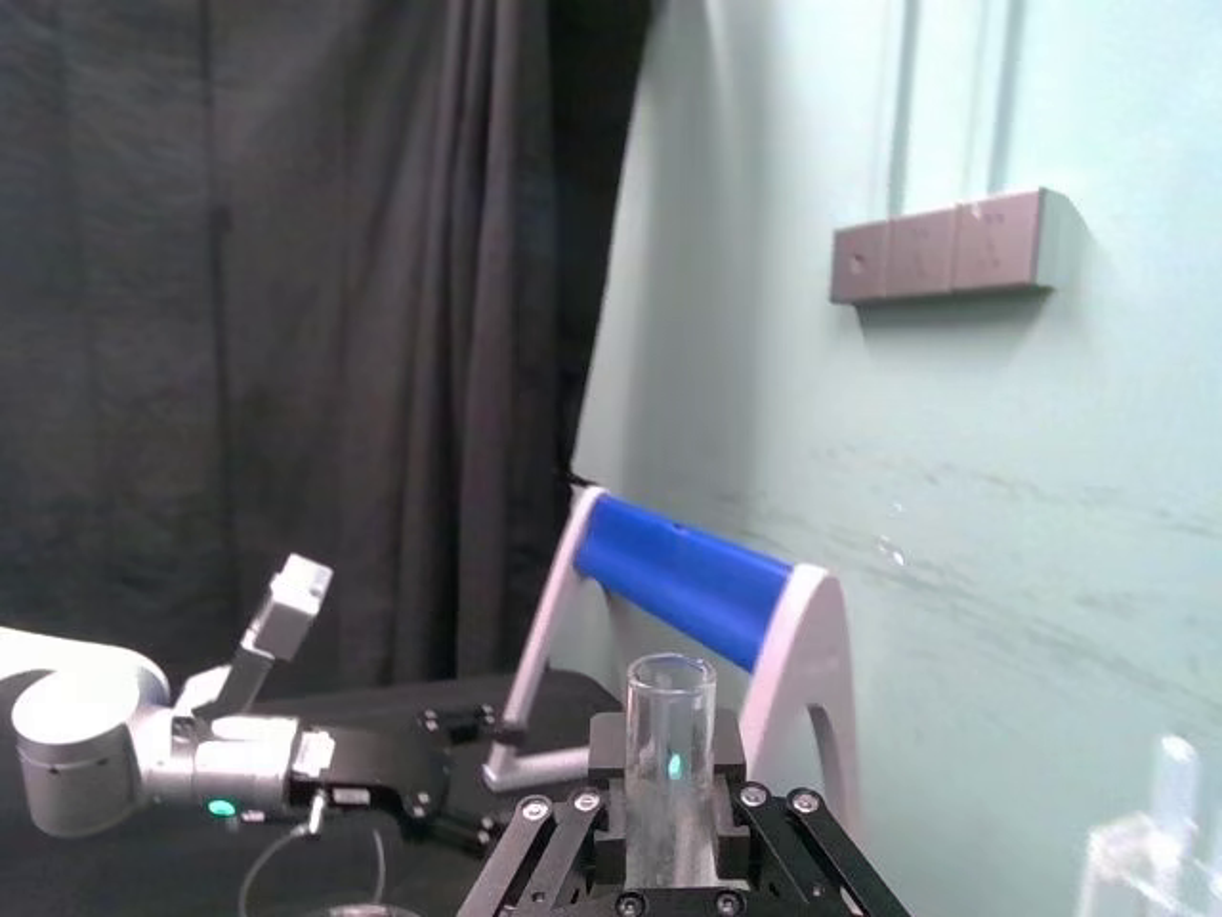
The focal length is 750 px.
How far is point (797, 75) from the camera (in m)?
1.016
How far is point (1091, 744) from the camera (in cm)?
66.1
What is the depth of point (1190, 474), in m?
0.597
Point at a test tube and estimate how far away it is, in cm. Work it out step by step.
Pixel: (673, 688)
Opposite edges: (625, 770), (711, 770)
Span in pixels = 711 - 625 = 86 px
Real span ~ 1.7 cm
Distance = focal length * real span / span in pixels = 750 * 1.7 / 86 = 14.8 cm
